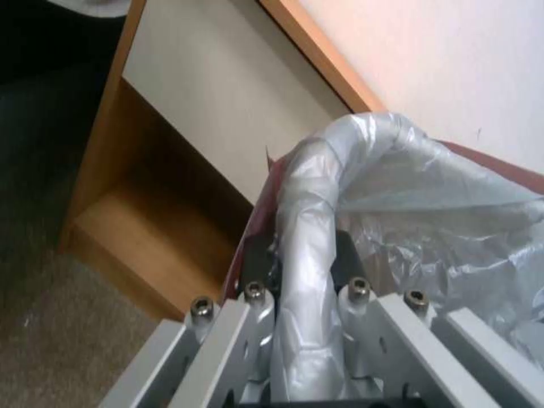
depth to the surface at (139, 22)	30.6 cm
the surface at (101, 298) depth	46.4 cm
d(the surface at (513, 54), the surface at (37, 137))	91.2 cm
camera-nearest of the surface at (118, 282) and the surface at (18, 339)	the surface at (18, 339)
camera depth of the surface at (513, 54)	54.6 cm
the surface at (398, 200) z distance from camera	16.5 cm
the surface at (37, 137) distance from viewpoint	49.0 cm
